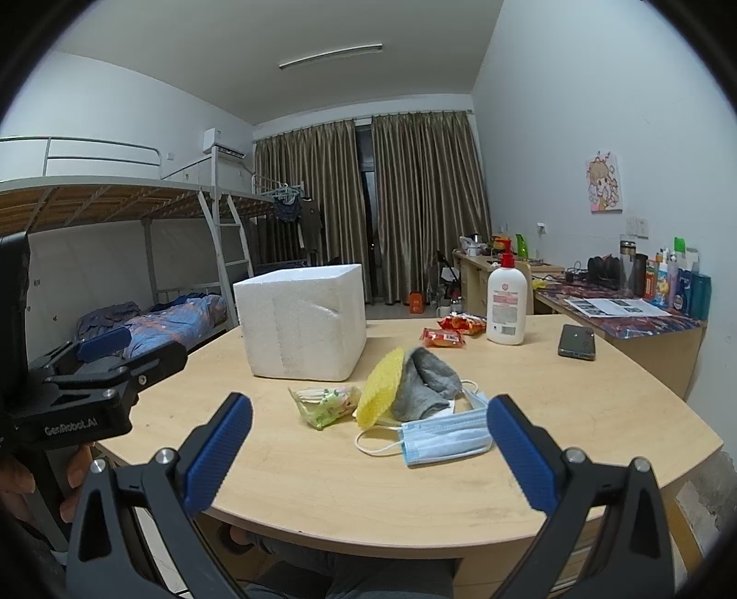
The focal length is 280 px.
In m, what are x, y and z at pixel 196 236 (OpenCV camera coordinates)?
(-1.991, -0.896, 2.738)

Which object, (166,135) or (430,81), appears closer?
(166,135)

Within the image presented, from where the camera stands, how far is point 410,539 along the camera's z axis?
0.160 m

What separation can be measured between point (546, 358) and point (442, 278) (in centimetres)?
283.1

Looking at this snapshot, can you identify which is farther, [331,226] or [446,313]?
[331,226]

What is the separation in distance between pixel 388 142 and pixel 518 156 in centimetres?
195.9

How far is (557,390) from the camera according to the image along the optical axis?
1.058 ft

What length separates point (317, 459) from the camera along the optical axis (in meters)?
0.258

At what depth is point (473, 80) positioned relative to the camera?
261.5 centimetres

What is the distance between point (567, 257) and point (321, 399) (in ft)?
6.069

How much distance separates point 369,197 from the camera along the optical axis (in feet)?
12.521

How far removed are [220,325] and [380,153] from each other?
300.7 cm

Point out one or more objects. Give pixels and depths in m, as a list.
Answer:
- table (323, 479): 0.230 m

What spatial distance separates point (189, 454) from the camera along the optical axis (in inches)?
2.54

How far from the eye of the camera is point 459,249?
133.07 inches

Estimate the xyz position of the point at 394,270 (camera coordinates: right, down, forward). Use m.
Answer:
(0.349, -0.592, 3.819)

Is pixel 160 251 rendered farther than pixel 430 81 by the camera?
No

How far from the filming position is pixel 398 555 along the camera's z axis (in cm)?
15.6
